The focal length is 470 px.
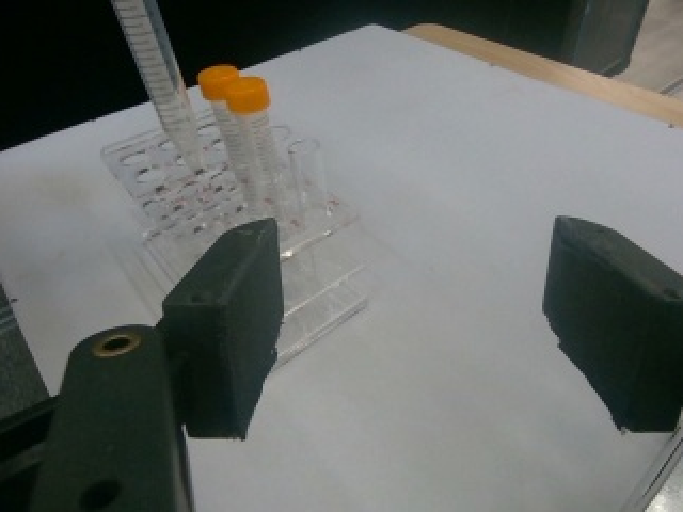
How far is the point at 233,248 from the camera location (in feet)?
0.292

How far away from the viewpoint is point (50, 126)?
960mm

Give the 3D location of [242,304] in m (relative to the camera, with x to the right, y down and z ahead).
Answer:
(-0.016, 0.008, 0.079)

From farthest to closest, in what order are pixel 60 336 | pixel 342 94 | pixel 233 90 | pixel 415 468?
pixel 342 94, pixel 60 336, pixel 233 90, pixel 415 468

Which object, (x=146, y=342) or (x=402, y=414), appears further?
(x=402, y=414)

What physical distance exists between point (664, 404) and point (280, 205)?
197 millimetres

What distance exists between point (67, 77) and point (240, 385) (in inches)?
41.34

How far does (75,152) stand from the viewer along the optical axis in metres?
0.440

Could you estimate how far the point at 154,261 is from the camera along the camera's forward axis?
32.7 cm

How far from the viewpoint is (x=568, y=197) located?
336mm

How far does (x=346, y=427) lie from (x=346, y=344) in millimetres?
49

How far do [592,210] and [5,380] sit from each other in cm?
128.3

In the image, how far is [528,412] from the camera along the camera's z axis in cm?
22.1

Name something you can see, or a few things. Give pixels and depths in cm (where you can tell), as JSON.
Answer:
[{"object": "clear rack", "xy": [302, 265]}, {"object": "held tube", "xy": [159, 73], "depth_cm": 21.2}]

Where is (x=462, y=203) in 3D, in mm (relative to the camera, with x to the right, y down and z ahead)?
(91, -39, 342)

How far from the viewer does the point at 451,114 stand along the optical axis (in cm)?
43.9

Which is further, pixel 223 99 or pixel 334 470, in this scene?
pixel 223 99

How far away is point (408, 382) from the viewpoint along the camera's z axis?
0.240m
